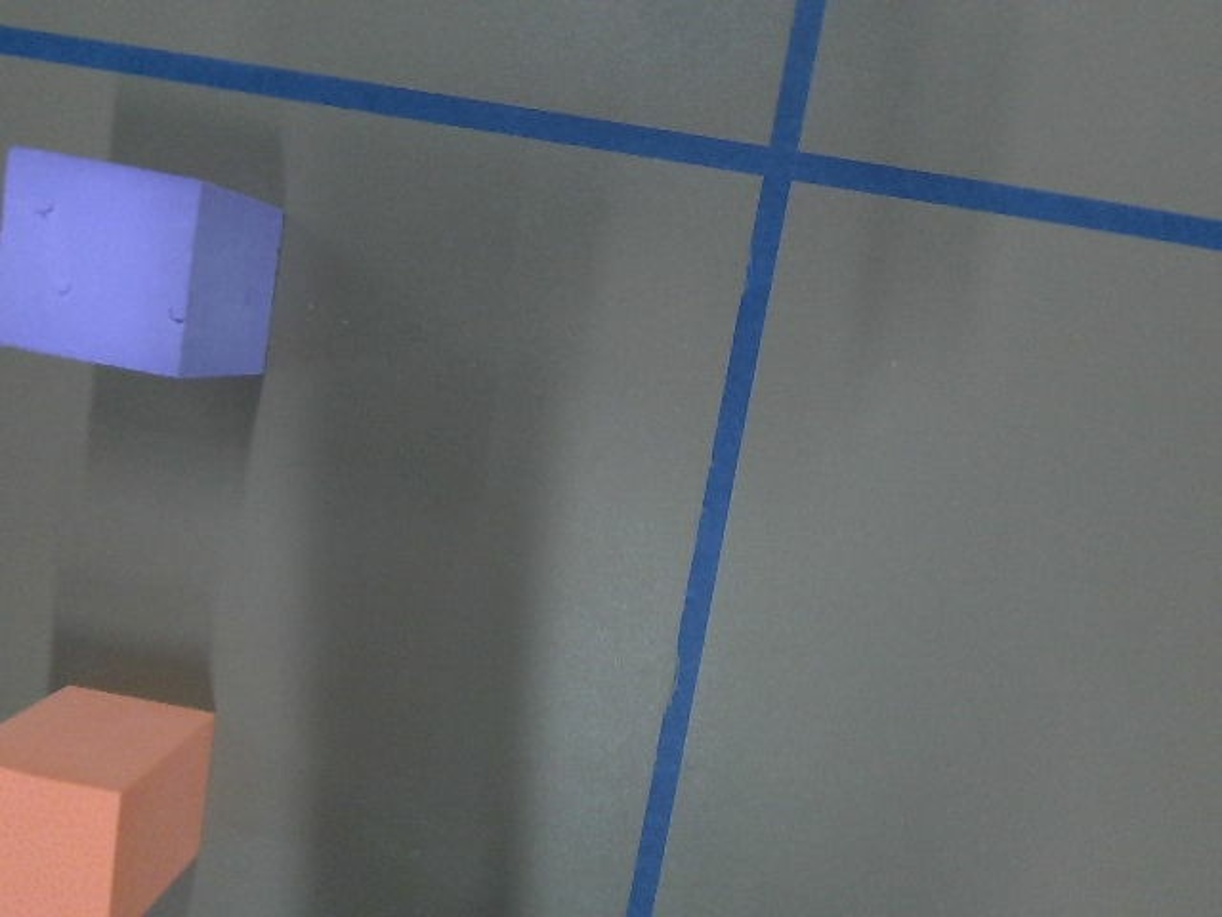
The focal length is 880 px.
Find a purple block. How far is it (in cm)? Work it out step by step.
Position in the image: (134, 268)
Endpoints: (118, 365), (152, 173)
Apparent size = sqrt((152 - 118)^2 + (365 - 173)^2) = 195 px
Actual size ≈ 5.9 cm
Distance = focal length * actual size / apparent size = 880 * 5.9 / 195 = 26.6 cm
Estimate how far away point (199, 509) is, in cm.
33.7
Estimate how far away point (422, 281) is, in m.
0.322
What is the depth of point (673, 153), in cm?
31.3
